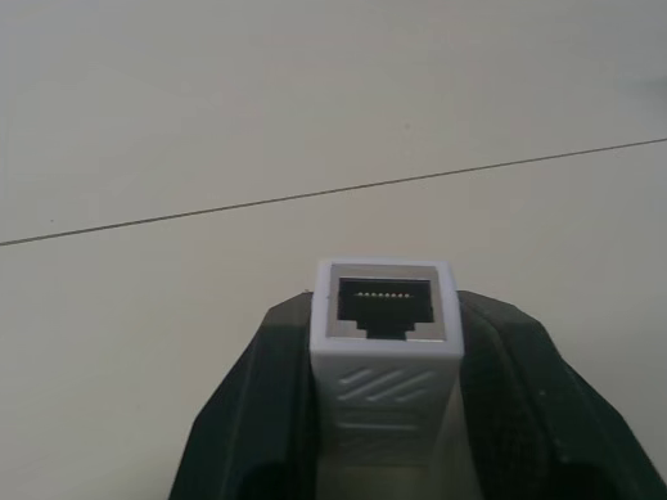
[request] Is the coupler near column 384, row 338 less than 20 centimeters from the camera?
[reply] Yes
